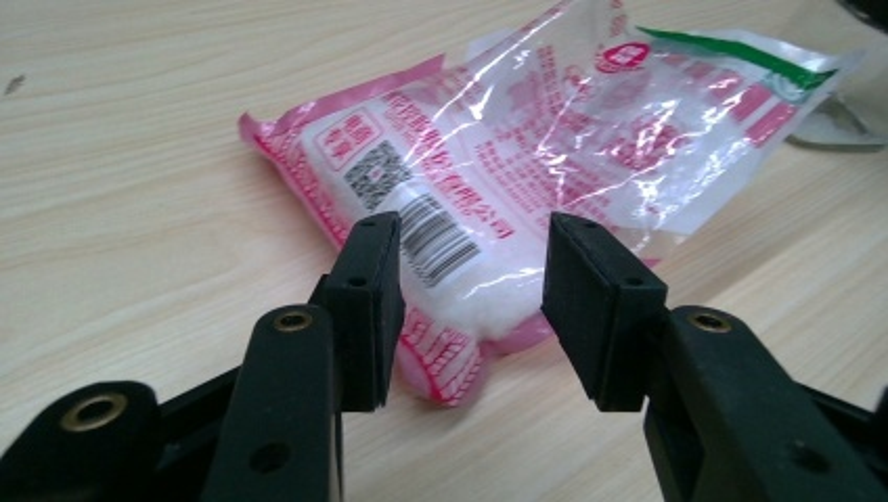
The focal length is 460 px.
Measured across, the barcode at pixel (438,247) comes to 2.0cm.
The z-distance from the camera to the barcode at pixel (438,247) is 15.2cm.
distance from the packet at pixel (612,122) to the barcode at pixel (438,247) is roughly 9.8cm
